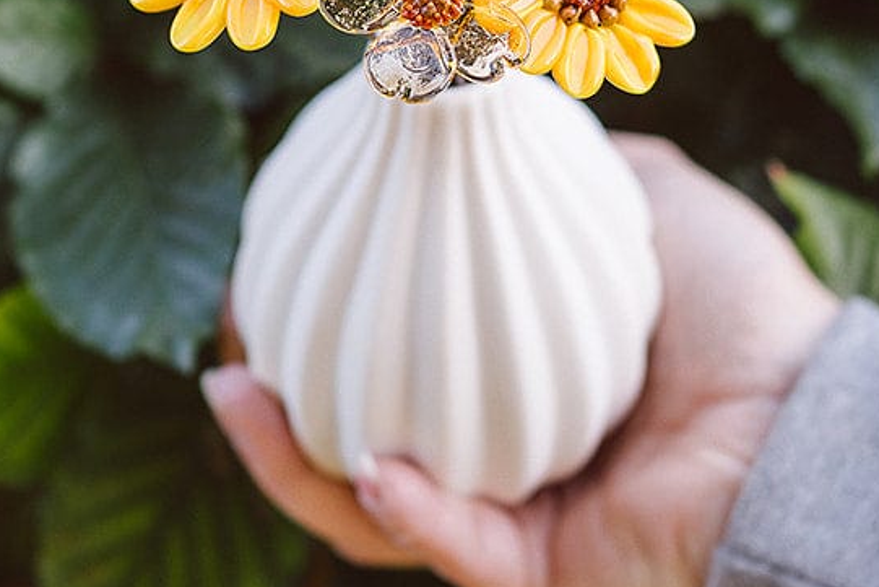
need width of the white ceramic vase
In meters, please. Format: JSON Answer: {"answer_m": 0.106}
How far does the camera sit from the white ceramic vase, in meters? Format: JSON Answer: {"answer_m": 0.537}
